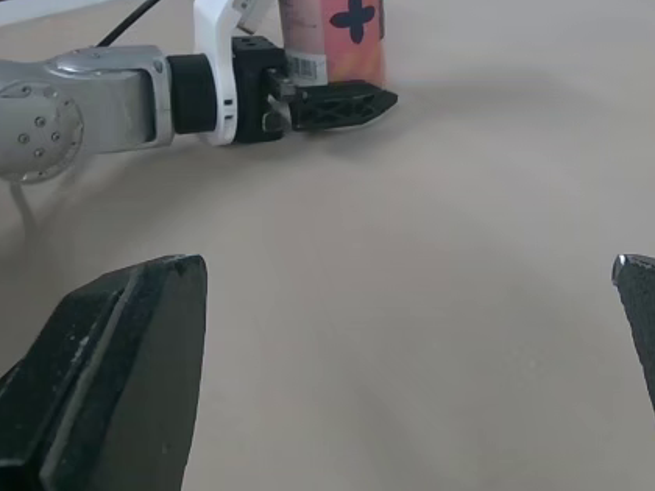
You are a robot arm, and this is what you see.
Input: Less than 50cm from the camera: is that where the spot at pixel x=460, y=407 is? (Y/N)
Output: Y
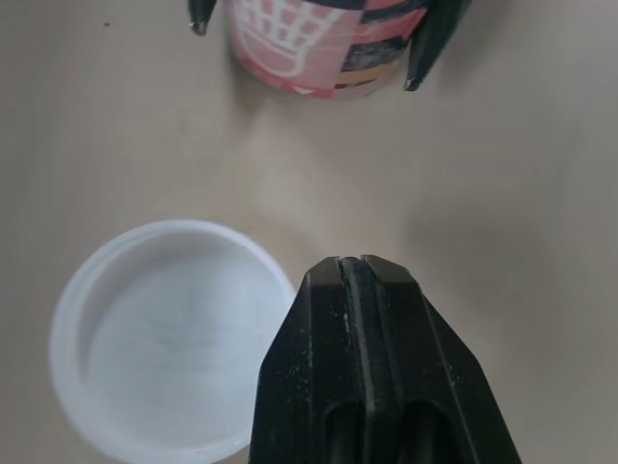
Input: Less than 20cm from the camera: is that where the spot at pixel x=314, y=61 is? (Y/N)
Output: Y
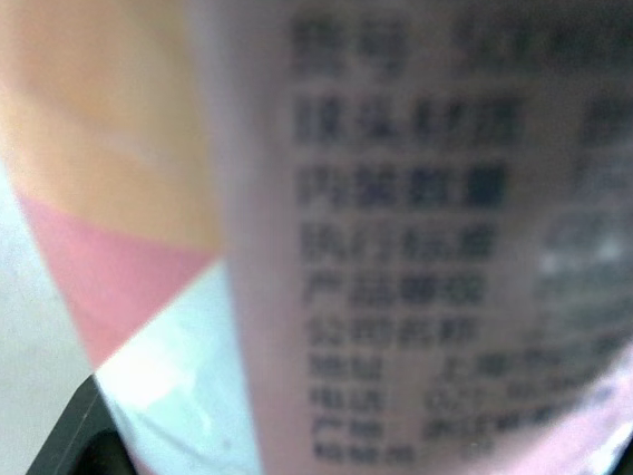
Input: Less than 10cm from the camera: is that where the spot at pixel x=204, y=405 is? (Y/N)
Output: Y
